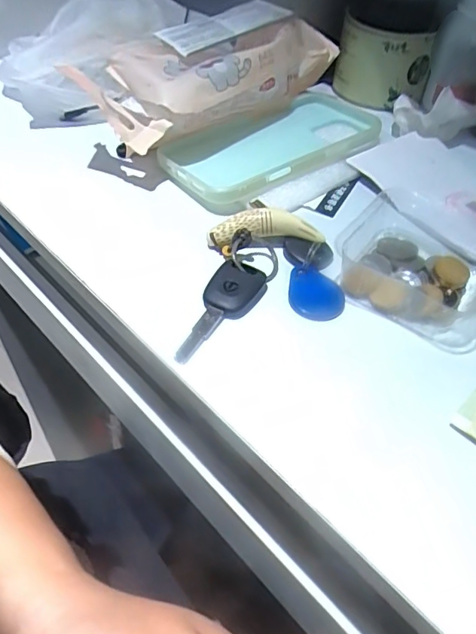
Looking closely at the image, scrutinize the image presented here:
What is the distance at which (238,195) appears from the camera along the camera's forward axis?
1.070ft

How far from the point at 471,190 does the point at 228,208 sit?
182 mm

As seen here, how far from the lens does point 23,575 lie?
0.180m

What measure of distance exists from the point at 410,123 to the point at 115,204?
0.283 m

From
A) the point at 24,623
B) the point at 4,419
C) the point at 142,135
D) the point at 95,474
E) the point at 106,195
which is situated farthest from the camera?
the point at 95,474

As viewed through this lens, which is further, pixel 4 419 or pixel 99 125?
pixel 99 125

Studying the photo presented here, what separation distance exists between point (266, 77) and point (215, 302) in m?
0.211

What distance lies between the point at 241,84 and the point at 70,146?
6.06 inches

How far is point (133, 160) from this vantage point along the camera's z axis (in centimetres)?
36.8

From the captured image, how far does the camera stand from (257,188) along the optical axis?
0.335 meters

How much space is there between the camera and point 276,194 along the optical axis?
0.345 m

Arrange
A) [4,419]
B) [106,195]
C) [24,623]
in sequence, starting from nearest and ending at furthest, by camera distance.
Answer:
1. [24,623]
2. [4,419]
3. [106,195]

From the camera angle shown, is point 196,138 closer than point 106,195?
Yes

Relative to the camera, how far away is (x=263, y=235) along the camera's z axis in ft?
0.998

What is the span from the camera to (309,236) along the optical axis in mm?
305

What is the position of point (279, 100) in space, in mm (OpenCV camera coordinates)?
(34, -178, 411)

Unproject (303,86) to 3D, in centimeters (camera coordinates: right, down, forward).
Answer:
(5.6, -19.6, 42.5)

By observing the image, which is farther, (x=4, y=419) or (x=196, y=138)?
(x=196, y=138)

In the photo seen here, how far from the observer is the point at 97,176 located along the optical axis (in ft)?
1.496

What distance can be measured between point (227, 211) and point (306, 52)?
0.168 metres

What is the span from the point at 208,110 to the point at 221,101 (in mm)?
11

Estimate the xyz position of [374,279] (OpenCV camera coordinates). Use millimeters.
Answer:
(77, -21, 281)

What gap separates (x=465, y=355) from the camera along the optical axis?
26.4cm
